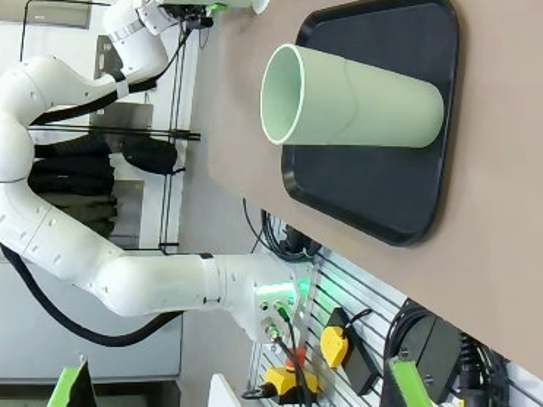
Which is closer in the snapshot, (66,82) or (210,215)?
(66,82)

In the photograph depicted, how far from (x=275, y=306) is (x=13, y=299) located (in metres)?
3.562

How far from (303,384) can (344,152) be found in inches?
19.21

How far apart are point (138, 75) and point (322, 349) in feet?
2.258

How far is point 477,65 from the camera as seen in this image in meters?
0.450

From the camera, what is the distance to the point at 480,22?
1.451ft

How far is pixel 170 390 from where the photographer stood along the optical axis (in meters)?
4.624

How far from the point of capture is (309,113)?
424 millimetres

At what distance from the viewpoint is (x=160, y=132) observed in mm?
4302

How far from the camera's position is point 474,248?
451 millimetres

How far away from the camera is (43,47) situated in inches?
154.95

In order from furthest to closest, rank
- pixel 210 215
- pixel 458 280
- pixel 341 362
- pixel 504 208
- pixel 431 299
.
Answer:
pixel 210 215
pixel 341 362
pixel 431 299
pixel 458 280
pixel 504 208

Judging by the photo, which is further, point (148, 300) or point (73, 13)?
point (73, 13)

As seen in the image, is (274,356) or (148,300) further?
(274,356)

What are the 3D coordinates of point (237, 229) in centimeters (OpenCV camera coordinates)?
(-21.0, 16.1, 334.3)

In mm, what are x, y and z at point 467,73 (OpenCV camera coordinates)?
(182, -120, 462)

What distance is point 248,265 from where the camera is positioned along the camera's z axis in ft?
3.348

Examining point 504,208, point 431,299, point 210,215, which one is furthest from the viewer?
point 210,215

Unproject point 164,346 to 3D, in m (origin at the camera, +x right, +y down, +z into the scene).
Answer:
(-0.908, 1.226, 4.393)

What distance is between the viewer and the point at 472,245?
1.486ft

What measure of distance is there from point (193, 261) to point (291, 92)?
0.566 meters

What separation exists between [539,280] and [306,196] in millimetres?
388

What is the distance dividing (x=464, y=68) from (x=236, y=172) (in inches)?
23.59
